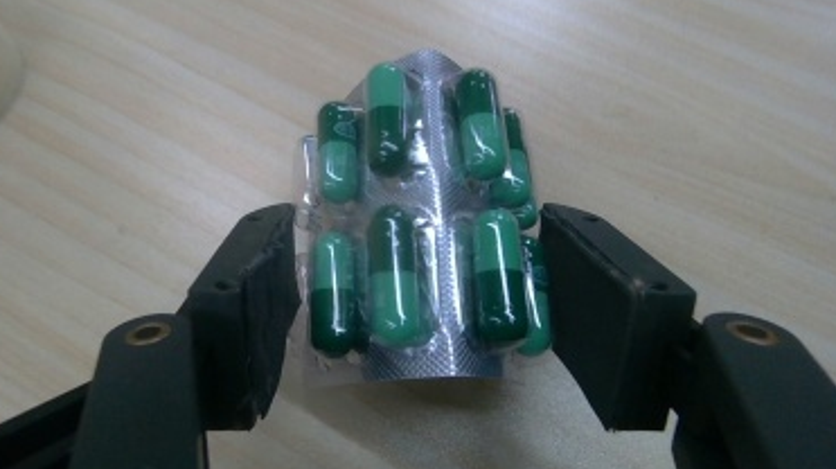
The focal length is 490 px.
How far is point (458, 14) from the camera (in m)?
0.16
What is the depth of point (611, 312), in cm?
7.2
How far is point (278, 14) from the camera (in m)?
0.16
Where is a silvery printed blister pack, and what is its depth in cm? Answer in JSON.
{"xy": [422, 280], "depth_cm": 8.2}
